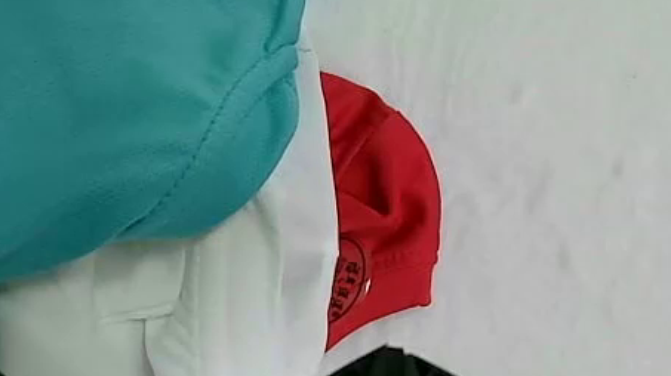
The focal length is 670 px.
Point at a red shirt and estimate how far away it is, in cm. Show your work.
Pixel: (394, 215)
Edges: (379, 97), (384, 317)
Size in the image = √((384 − 379)² + (317 − 97)²) = 220 px
Actual size ≈ 7.6 cm
Distance = focal length × actual size / size in the image = 670 × 7.6 / 220 = 23.1 cm
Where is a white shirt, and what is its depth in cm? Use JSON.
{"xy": [202, 320], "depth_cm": 20.4}
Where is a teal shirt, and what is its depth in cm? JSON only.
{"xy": [113, 83], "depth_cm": 17.2}
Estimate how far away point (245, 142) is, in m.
0.189
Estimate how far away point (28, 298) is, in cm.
18.0
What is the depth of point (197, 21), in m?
0.196
